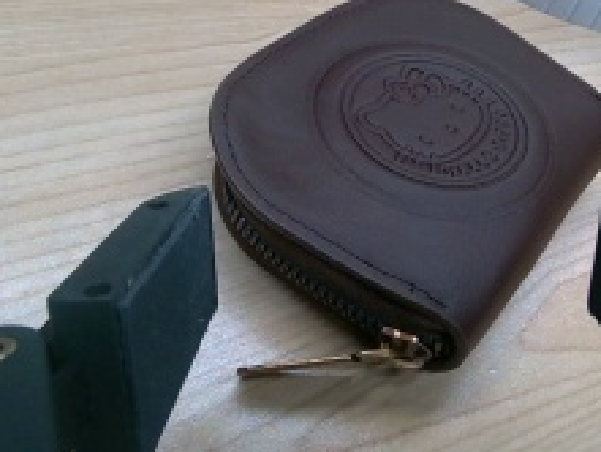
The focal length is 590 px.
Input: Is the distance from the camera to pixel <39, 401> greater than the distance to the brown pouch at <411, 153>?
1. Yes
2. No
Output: 2.
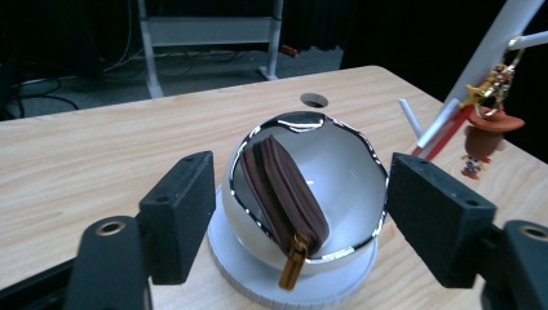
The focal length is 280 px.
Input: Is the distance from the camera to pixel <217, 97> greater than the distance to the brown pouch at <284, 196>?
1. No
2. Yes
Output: 2.
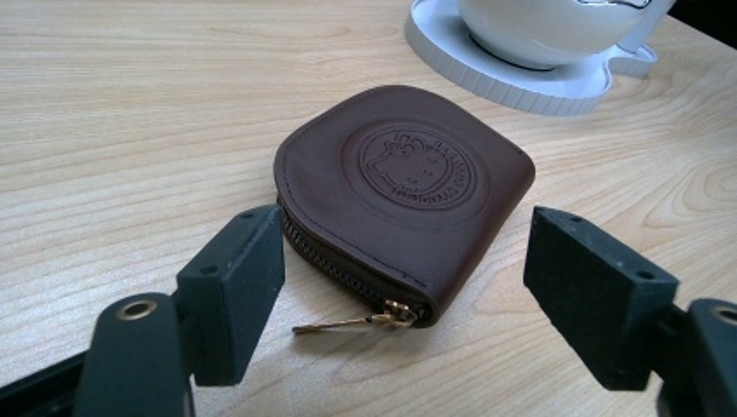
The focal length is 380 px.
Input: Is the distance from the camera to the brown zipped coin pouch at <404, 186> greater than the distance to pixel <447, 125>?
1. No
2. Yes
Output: 1.
